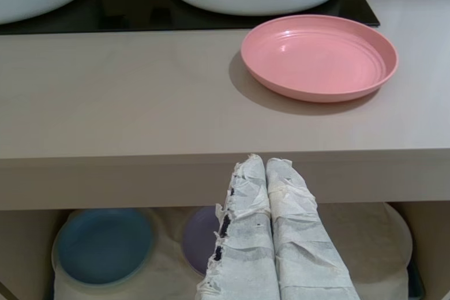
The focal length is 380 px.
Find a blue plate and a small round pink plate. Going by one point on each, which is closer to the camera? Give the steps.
Blue plate: pixel (106, 236), depth ~ 83.6 cm
Small round pink plate: pixel (318, 57), depth ~ 52.1 cm
Comparison: 52.1 < 83.6
Closer to the camera: small round pink plate
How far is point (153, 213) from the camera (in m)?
0.876
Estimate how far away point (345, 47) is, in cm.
53.7
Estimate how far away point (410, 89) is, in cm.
47.5
